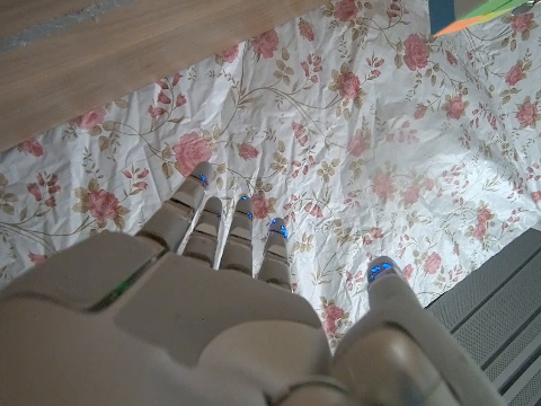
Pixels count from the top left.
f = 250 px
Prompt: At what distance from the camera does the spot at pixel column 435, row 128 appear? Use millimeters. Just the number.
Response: 662

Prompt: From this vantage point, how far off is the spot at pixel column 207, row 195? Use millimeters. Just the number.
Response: 539

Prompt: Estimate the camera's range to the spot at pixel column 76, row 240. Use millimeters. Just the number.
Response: 471

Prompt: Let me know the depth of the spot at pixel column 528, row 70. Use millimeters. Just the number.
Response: 762

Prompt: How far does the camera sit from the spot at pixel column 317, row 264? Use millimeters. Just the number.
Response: 649

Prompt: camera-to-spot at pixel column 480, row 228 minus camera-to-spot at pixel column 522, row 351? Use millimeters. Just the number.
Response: -789

